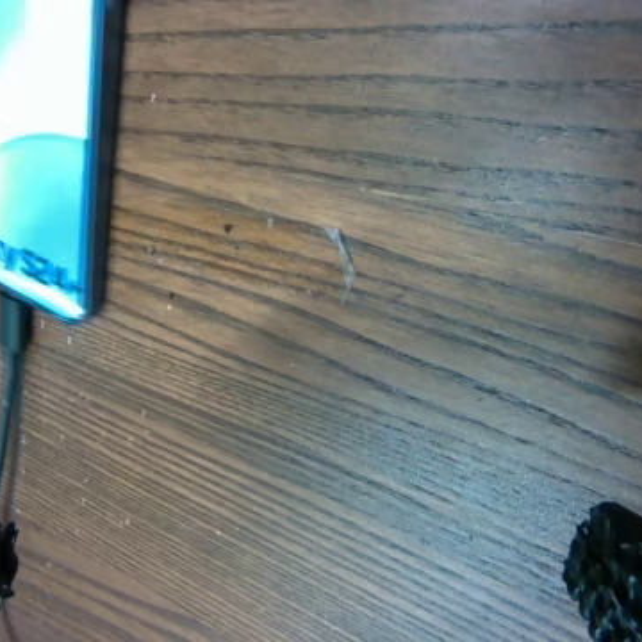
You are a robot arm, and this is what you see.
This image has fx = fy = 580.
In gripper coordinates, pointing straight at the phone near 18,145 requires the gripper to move up.
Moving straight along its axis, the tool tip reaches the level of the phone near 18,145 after 9.7 centimeters.
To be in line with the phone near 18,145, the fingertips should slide 8.2 centimeters left.
